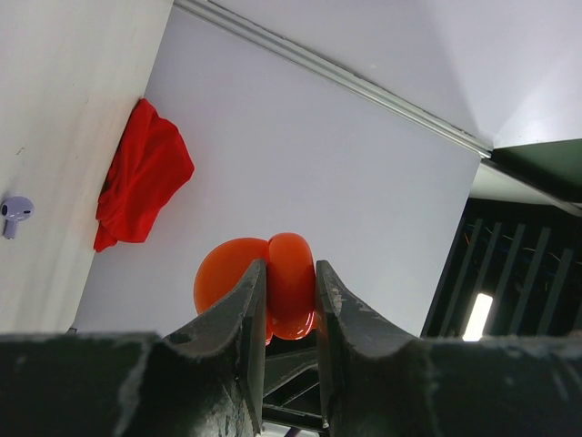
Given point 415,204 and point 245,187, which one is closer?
point 245,187

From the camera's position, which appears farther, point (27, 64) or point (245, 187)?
point (245, 187)

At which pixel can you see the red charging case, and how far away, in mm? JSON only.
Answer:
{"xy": [293, 295], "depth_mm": 136}

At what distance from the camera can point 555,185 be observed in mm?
1738

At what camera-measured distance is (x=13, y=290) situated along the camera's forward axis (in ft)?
0.89

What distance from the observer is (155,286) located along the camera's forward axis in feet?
2.56

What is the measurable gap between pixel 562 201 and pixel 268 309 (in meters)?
2.12

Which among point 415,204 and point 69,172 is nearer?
point 69,172

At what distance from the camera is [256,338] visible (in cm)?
9.9

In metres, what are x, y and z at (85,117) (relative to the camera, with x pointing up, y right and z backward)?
(0.092, -0.194, -0.323)

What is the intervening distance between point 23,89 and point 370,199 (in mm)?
830

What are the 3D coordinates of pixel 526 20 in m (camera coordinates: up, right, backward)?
(0.293, 0.341, -0.522)

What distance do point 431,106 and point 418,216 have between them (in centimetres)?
29.9

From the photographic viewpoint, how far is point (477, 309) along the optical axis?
2.11 meters

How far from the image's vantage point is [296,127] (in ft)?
2.77

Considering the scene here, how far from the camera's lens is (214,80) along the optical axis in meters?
0.77

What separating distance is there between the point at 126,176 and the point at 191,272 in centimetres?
31.3

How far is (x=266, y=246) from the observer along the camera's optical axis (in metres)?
0.16
